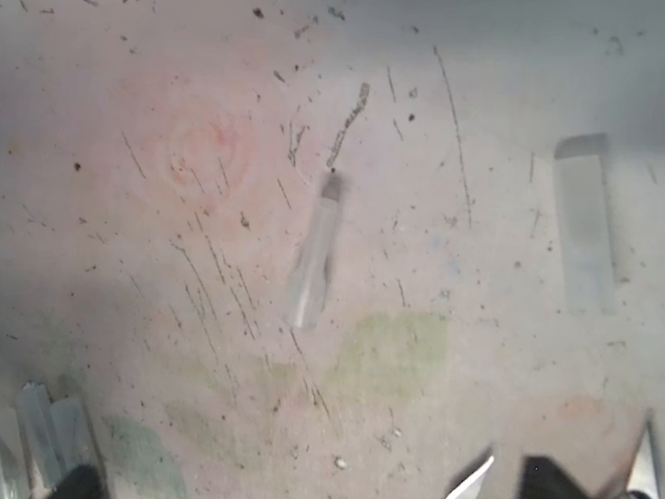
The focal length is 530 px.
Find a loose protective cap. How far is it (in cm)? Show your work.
Position in the image: (319, 256)
Edges: (300, 328), (329, 172)
Size in pixels = sqrt((329 - 300)^2 + (328 - 172)^2) = 159 px
Actual size: about 5.3 cm
Depth = focal length * actual size / size in pixels = 530 * 5.3 / 159 = 17.7 cm
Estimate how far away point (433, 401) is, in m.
0.176
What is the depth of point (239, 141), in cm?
18.5
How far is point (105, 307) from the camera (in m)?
0.218
